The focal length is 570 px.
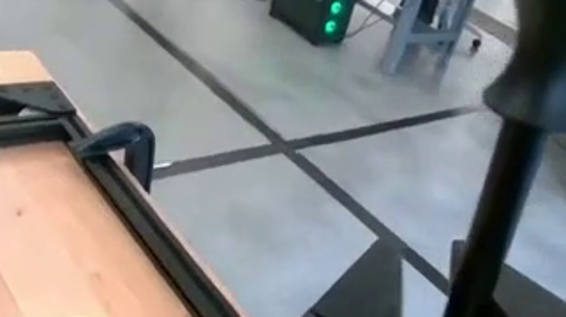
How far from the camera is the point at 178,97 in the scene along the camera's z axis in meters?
2.509

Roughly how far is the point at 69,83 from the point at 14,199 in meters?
2.008

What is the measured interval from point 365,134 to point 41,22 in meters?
1.571

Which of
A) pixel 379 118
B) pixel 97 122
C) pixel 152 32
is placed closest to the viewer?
pixel 97 122

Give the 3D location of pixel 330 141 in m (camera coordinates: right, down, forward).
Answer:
(0.214, -0.072, 2.494)

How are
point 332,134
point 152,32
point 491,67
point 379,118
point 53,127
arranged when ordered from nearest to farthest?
point 53,127 < point 332,134 < point 379,118 < point 152,32 < point 491,67

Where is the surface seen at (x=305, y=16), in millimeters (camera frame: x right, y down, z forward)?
(151, -857, 3504)

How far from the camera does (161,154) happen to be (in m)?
2.137

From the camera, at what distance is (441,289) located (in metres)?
1.807

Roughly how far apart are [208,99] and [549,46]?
252.5 centimetres

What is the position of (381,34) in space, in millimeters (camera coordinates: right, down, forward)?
(679, -846, 3862)

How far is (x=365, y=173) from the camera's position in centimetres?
232.7

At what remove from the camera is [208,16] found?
11.151ft

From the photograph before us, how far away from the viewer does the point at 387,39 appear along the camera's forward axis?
12.555ft

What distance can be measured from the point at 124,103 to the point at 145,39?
0.658m

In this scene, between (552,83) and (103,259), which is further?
(103,259)

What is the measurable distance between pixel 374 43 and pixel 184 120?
1.783 m

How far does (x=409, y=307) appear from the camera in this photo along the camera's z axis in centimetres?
170.4

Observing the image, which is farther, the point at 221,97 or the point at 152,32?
the point at 152,32

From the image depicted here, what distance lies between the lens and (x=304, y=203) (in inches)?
81.05

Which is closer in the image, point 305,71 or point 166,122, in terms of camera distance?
point 166,122

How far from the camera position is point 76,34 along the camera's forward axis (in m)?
2.805

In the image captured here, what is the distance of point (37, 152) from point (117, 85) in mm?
1970
